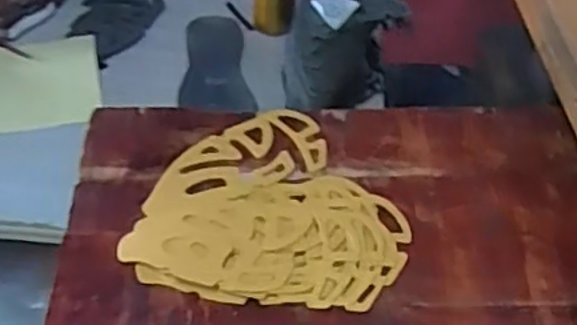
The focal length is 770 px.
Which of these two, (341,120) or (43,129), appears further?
(43,129)

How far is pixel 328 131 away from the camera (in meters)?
0.891

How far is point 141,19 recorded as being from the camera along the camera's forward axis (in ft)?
4.202

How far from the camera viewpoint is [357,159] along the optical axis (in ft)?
2.811

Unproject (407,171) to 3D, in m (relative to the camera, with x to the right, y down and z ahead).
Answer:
(0.131, 0.010, 0.849)

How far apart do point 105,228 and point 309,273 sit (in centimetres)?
21.6

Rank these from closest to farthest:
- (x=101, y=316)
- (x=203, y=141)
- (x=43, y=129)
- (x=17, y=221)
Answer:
(x=101, y=316), (x=203, y=141), (x=17, y=221), (x=43, y=129)

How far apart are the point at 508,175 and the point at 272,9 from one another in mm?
542

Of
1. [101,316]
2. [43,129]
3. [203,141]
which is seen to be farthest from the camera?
[43,129]

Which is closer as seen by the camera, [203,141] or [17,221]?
[203,141]

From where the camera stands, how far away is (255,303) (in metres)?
0.714

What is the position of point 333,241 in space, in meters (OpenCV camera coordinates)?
(0.045, 0.078, 0.755)

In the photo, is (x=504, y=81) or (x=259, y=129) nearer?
(x=259, y=129)

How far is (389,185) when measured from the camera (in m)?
0.832

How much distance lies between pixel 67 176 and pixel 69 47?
0.293 meters

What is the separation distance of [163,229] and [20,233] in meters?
0.303

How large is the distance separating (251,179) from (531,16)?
407 mm

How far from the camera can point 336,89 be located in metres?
1.043

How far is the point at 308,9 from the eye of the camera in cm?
103.6

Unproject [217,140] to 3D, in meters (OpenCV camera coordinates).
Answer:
(-0.080, -0.025, 0.872)

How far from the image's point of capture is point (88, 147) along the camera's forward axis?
2.846 feet

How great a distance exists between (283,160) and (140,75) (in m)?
0.450

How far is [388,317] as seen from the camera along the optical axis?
0.711m
